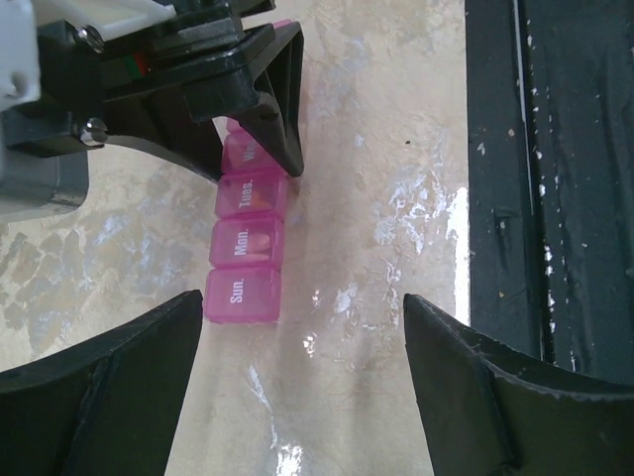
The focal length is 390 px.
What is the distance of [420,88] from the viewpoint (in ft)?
0.880

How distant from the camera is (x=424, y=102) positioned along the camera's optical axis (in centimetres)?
26.5

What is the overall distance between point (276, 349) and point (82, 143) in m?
0.169

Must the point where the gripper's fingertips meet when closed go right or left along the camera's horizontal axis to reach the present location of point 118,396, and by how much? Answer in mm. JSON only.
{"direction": "left", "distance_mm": 38}

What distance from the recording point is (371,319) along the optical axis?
0.735 ft

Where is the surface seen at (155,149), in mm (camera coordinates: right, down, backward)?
(-79, -43, -180)

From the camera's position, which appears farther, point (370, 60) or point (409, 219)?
point (370, 60)

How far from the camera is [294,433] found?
0.691 feet

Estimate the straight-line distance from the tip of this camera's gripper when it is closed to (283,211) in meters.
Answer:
0.082

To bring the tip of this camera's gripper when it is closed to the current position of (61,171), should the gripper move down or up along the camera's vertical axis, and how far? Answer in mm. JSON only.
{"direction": "up", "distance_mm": 40}

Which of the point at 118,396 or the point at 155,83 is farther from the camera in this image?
the point at 155,83

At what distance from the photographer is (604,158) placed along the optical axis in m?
0.229

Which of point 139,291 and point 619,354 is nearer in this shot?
point 619,354

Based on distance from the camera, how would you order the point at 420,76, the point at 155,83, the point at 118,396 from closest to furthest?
1. the point at 118,396
2. the point at 155,83
3. the point at 420,76

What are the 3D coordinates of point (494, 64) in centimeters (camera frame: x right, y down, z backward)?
(12.1, -12.4, -27.1)

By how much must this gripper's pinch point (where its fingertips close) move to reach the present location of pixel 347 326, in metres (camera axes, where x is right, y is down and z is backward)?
(0.022, 0.025, -0.076)

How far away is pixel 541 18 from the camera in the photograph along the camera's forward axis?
10.57 inches

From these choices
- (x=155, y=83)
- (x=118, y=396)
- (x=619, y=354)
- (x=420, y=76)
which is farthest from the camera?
(x=420, y=76)

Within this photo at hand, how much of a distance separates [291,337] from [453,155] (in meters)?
0.154

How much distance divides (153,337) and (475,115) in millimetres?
245

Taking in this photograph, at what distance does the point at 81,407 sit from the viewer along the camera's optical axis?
0.073 metres

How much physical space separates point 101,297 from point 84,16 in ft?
0.675

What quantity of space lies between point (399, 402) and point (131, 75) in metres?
0.193

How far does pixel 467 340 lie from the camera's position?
0.098m

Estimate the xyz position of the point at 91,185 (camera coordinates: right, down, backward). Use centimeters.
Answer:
(-17.0, -4.0, -28.0)

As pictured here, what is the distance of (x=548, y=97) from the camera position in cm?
24.9

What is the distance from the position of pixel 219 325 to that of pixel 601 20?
323 mm
